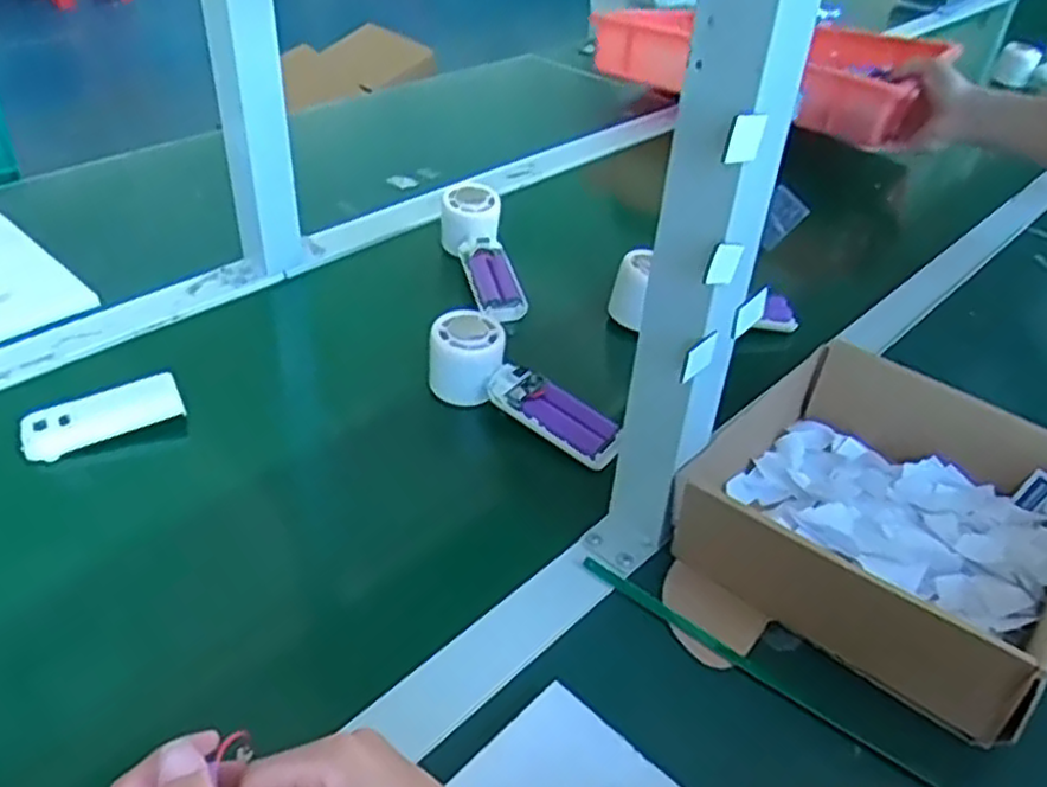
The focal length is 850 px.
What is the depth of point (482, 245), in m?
0.784
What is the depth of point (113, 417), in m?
0.603
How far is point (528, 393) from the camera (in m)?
0.609
